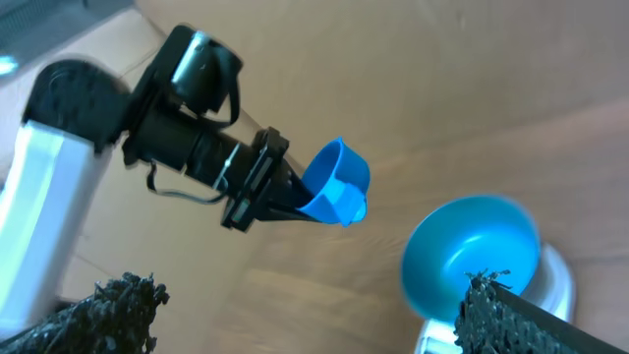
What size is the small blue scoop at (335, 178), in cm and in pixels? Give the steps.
True size: about 8.8 cm
Edges: (330, 223), (341, 138)
Size in the image = sqrt((341 - 330)^2 + (223 - 138)^2) = 86 px
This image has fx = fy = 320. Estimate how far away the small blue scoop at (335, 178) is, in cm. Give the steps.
Depth = focal length * true size / size in the image = 320 * 8.8 / 86 = 32.7 cm
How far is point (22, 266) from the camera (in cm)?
26.6
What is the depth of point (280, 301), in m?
0.772
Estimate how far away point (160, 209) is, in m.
0.898
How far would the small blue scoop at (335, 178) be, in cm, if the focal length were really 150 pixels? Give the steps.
Depth = focal length * true size / size in the image = 150 * 8.8 / 86 = 15.3 cm
